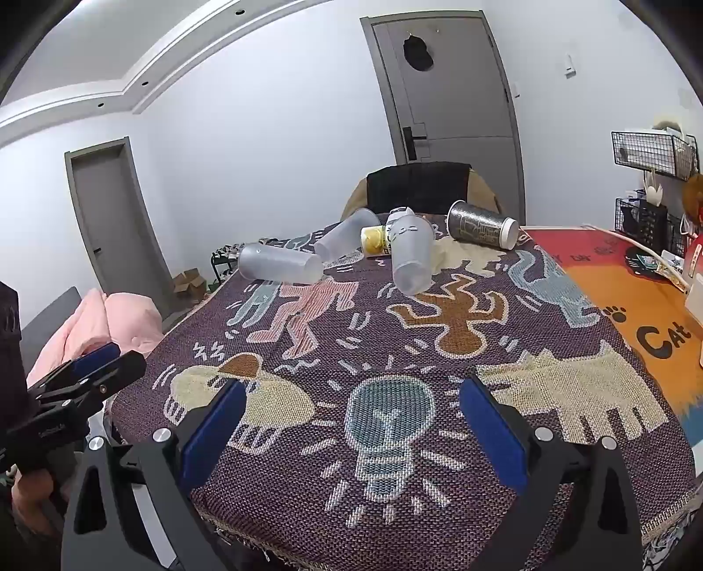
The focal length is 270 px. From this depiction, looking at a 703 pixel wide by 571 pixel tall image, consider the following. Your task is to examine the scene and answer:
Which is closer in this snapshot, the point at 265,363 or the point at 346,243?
the point at 265,363

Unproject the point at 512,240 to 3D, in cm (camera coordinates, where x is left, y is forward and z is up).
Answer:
(-30.8, 44.1, 11.6)

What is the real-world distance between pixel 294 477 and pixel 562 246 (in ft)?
1.996

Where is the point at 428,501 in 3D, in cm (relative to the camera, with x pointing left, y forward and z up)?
(-5.3, 14.2, -13.7)

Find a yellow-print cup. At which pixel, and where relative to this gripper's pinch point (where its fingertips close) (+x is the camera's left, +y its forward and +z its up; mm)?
(375, 240), offset (-45, 385, 156)

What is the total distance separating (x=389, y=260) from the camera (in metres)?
0.519

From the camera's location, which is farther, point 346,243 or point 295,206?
point 295,206

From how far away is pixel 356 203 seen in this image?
796mm

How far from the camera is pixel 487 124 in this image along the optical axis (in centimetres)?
133.8

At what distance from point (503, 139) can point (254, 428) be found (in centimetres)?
199.5

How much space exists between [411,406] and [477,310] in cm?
16.6

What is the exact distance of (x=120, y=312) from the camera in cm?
119.4

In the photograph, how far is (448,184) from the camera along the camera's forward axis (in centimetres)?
68.0

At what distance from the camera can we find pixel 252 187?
1947mm

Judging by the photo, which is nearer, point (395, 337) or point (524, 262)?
point (395, 337)

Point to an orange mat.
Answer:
(650, 308)

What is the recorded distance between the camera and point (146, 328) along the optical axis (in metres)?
1.303

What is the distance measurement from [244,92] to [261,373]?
2.227 meters

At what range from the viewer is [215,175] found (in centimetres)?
194.0
